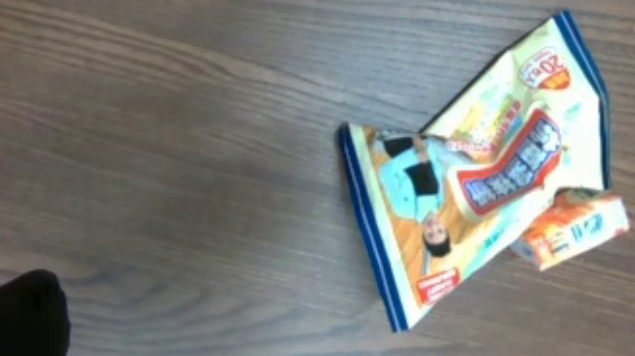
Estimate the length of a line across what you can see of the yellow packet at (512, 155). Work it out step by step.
True span ≈ 19.8 cm
Edges: (363, 235), (607, 105)
Apparent span = √((607 - 363)² + (235 - 105)²) = 276 px
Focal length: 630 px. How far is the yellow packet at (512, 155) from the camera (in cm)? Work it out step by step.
Depth = focal length · true span / apparent span = 630 · 19.8 / 276 = 45.2 cm
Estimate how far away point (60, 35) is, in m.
0.424
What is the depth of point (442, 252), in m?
0.391
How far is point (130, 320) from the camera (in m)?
0.426
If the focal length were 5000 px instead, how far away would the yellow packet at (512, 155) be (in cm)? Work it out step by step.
Depth = focal length · true span / apparent span = 5000 · 19.8 / 276 = 358.7 cm
